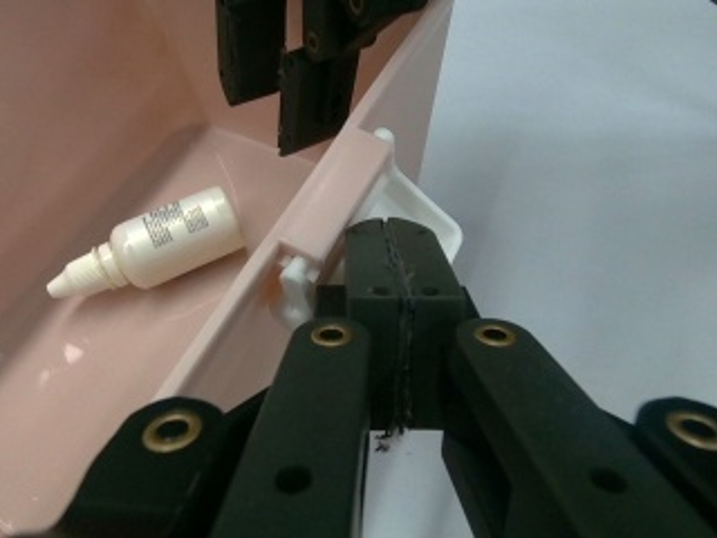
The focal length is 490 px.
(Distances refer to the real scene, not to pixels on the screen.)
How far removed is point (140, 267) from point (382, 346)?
16.0 cm

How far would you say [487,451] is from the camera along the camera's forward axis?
67mm

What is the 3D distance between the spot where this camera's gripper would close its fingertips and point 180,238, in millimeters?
129

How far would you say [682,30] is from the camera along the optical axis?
1.083ft

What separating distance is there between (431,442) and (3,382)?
0.180 metres

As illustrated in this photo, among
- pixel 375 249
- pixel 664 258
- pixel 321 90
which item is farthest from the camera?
pixel 664 258

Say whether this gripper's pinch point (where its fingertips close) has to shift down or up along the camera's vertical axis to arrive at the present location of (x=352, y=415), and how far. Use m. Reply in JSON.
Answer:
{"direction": "down", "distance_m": 0.022}

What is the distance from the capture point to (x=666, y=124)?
28.4cm

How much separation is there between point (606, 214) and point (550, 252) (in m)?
0.041

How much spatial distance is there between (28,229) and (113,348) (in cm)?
6.8

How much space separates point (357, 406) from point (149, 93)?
245mm

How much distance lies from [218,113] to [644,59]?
0.890 ft

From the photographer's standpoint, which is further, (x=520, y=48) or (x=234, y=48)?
(x=520, y=48)

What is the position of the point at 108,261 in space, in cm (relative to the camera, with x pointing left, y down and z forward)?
(10.6, -0.3, 20.5)

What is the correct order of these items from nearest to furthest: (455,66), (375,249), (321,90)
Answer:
(375,249)
(321,90)
(455,66)

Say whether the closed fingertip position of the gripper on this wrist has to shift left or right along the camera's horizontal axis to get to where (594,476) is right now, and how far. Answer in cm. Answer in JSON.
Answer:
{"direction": "right", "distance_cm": 2.1}

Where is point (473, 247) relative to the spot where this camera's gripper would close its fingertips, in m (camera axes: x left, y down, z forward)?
(-0.053, -0.006, 0.131)

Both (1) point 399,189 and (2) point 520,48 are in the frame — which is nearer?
(1) point 399,189

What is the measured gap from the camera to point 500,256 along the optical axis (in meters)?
0.237

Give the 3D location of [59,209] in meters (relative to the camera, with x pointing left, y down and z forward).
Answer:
(0.142, -0.028, 0.229)

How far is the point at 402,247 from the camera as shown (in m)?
0.090

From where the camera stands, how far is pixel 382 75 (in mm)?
104

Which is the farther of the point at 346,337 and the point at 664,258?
the point at 664,258

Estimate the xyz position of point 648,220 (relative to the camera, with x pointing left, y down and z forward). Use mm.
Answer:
(-148, -25, 248)

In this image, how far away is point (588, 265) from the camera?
23.4 centimetres

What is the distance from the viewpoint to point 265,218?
9.72 inches

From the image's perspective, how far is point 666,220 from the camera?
9.76 inches
